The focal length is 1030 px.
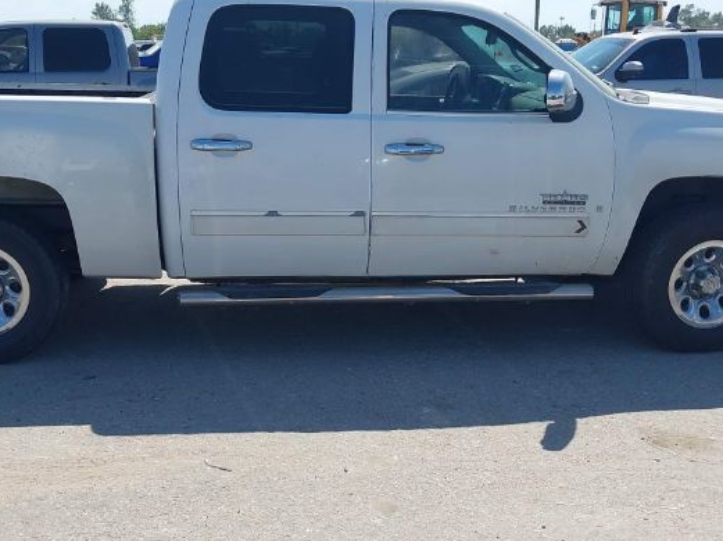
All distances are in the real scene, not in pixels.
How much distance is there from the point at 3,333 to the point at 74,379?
20.5 inches

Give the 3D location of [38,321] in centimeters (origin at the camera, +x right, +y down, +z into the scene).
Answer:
(-183, 29, 576)

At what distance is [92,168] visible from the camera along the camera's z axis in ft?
18.2

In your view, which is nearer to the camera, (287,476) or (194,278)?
(287,476)

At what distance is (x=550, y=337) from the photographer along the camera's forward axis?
6.57m

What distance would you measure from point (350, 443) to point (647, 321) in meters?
2.25

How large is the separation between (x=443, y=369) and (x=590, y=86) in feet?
6.00

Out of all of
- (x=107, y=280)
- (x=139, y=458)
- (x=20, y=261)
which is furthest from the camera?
(x=107, y=280)

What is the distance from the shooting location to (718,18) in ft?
262

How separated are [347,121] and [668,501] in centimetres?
264

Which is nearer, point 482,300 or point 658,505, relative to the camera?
point 658,505

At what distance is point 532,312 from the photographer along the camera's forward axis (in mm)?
7169

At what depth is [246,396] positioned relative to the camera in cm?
543

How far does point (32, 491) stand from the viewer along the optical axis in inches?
169

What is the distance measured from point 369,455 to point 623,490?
111 centimetres

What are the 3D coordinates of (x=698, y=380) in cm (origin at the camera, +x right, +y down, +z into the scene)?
(187, 61, 581)

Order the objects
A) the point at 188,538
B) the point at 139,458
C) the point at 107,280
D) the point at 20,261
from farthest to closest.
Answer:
the point at 107,280 → the point at 20,261 → the point at 139,458 → the point at 188,538

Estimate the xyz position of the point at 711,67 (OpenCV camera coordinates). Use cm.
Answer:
(436, -254, 1311)

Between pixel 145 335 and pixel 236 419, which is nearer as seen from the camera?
pixel 236 419

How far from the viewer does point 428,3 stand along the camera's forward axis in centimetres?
592

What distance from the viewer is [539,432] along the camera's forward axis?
16.4 feet

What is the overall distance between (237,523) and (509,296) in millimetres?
2545

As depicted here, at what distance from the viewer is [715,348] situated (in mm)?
6273
